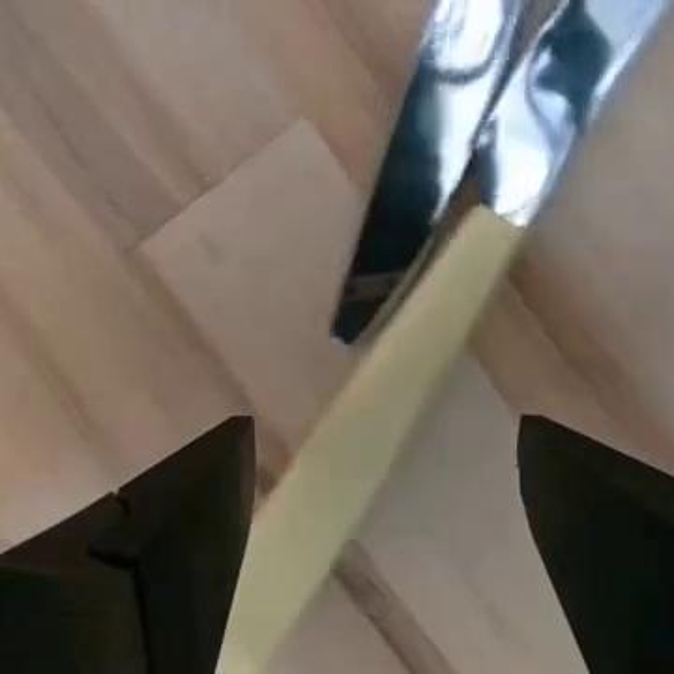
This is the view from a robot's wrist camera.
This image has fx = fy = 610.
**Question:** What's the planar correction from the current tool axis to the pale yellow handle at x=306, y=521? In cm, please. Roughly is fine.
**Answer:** Move 2 centimeters to the left and 2 centimeters down.

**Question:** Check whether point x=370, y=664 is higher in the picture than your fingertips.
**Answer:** No.

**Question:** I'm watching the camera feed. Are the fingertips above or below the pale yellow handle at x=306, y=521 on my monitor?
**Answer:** In the image, the fingertips are above the pale yellow handle at x=306, y=521.

